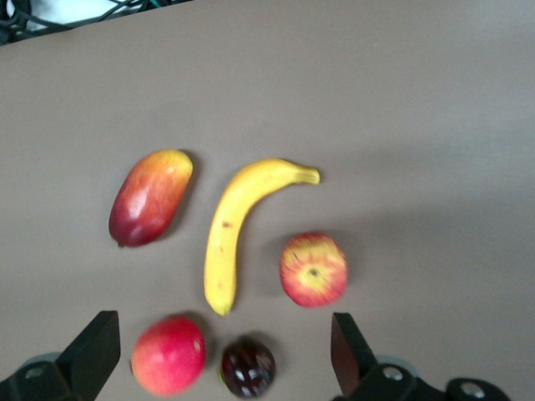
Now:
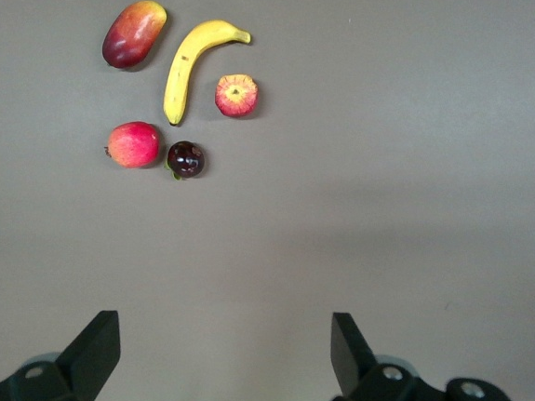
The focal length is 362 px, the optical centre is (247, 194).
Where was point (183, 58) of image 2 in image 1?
[225, 224]
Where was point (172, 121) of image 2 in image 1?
[220, 312]
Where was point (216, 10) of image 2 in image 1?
[261, 142]
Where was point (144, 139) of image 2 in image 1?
[183, 352]
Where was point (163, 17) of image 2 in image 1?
[187, 169]
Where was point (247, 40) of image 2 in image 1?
[314, 181]
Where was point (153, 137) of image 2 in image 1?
[197, 345]
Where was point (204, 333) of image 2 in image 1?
out of view
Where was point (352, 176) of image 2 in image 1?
[512, 357]
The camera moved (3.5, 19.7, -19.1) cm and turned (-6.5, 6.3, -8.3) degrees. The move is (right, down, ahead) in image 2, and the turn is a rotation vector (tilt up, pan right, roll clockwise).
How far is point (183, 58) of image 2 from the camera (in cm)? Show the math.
In image 1: (225, 224)
Lens distortion: small
Without the rotation = (225, 224) rotated by (6.5, -6.3, 8.3) degrees = (184, 177)
Parallax in y = 177 - 58 = 119 px
Pixels from centre = 177 - 194 = -17 px
Depth = (focal length · move down - pixels from centre · move ahead) / parallax = (362 · 19.7 - (-17) · (-19.1)) / 119 = (7131.4 - 324.7) / 119 = 6806.7 / 119 = 57.2 cm
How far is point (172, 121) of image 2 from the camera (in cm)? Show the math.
In image 1: (220, 312)
Lens distortion: small
Without the rotation = (220, 312) rotated by (6.5, -6.3, 8.3) degrees = (167, 262)
Parallax in y = 262 - 121 = 141 px
Pixels from centre = 262 - 194 = 68 px
Depth = (focal length · move down - pixels from centre · move ahead) / parallax = (362 · 19.7 - 68 · (-19.1)) / 141 = (7131.4 - (-1298.8)) / 141 = 8430.2 / 141 = 59.8 cm
